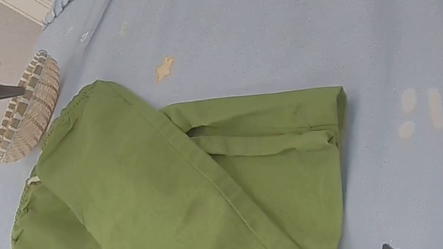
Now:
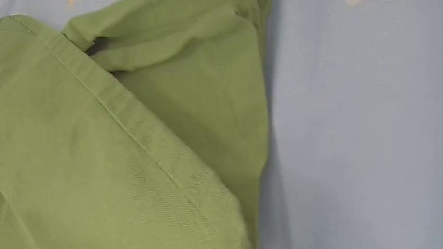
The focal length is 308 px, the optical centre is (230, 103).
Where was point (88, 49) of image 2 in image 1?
[188, 131]
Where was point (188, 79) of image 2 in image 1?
[286, 175]
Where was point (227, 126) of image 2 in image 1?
[316, 212]
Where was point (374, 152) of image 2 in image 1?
[409, 236]
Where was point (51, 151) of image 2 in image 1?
[164, 213]
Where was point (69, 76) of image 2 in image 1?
[181, 156]
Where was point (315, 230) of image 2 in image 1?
out of view
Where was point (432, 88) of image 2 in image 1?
out of view
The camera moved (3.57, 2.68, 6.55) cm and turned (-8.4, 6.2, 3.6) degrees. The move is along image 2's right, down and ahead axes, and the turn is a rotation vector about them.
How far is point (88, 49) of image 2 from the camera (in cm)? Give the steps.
In image 1: (188, 131)
Lens distortion: too large to triangulate
Depth by eye ~ 19.1 cm
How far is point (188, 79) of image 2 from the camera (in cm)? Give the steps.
In image 1: (286, 175)
Lens distortion: small
With the camera's turn undone = (286, 175) rotated by (8.4, -6.2, -3.6) degrees = (254, 125)
Shift in x = 254 - 188 = 66 px
Pixels from centre = 254 - 230 = 24 px
Depth = (focal length * move right - pixels from centre * move ahead) / shift = (308 * 3.57 - 24 * 6.55) / 66 = (1099.56 - 157.2) / 66 = 942.36 / 66 = 14.3 cm
